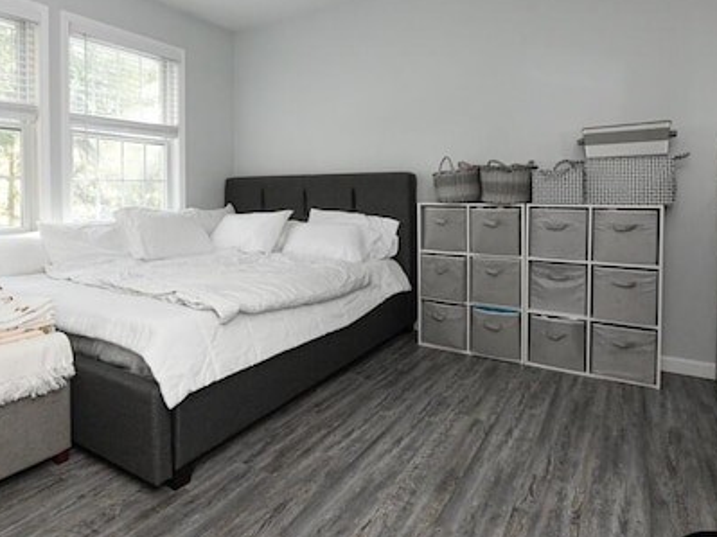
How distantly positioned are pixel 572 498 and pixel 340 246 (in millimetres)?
2030

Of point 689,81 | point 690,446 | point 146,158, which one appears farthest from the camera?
point 146,158

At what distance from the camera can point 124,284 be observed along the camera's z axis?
2265 mm

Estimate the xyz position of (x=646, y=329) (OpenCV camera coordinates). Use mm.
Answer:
(1508, 322, 3088)

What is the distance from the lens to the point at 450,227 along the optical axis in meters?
3.58

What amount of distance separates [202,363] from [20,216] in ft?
6.83

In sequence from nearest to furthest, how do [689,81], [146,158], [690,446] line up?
[690,446] < [689,81] < [146,158]

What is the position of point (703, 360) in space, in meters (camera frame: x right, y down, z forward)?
(1.91, 0.51, 3.31)

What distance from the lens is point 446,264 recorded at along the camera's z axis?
11.8ft

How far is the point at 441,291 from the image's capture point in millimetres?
3626

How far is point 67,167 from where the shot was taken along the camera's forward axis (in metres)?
3.24

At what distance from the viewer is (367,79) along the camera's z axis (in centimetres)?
412

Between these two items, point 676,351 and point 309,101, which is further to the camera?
point 309,101

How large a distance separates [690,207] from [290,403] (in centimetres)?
249

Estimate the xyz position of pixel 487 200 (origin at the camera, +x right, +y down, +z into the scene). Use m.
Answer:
(0.78, -0.43, 3.44)

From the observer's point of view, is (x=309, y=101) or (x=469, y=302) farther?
(x=309, y=101)

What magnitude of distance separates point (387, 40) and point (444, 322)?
215 cm

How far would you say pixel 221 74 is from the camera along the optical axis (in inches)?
180

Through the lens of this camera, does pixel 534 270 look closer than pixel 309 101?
Yes

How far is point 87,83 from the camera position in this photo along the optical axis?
11.2 feet

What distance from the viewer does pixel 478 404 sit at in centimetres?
275

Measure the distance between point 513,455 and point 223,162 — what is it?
351cm

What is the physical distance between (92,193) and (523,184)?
9.52 feet
